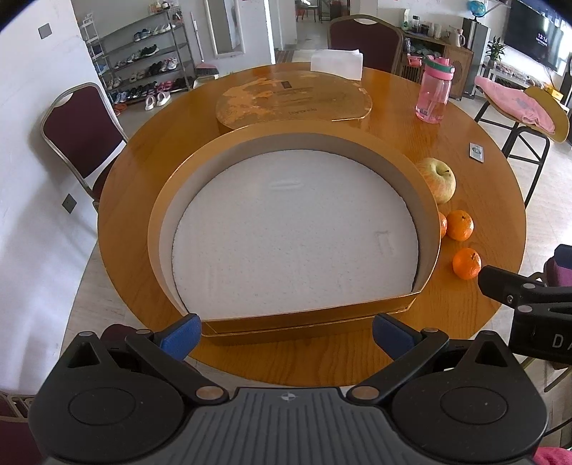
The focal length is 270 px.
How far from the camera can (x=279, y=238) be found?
363mm

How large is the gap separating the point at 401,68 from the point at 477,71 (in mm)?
941

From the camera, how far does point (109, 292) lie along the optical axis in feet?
3.947

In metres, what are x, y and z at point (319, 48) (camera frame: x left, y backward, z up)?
(-0.419, -3.045, 2.992)

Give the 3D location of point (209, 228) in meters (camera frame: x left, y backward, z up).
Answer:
(0.120, -0.378, 0.036)

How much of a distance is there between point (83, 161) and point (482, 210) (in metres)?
1.583

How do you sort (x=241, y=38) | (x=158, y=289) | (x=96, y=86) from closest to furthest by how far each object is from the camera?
(x=158, y=289), (x=96, y=86), (x=241, y=38)

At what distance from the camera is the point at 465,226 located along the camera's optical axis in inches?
13.35

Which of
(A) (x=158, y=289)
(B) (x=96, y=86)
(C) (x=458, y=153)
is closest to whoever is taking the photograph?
(A) (x=158, y=289)

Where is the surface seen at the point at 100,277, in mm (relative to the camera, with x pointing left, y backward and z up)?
(1106, -1252, -140)

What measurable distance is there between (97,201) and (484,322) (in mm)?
1459

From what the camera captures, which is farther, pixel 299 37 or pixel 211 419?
pixel 299 37

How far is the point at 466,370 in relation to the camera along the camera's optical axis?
5.7 cm

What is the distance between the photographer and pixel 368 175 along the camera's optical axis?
415mm

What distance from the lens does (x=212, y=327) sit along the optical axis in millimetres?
247

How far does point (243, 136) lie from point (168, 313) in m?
0.302

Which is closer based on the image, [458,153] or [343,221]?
[343,221]

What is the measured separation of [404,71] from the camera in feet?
6.831

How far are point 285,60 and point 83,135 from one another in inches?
109.05

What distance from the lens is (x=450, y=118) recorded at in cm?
57.1

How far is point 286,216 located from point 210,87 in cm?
64.2

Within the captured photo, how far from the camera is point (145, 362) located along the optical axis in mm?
67

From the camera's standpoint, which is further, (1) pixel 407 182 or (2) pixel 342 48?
(2) pixel 342 48
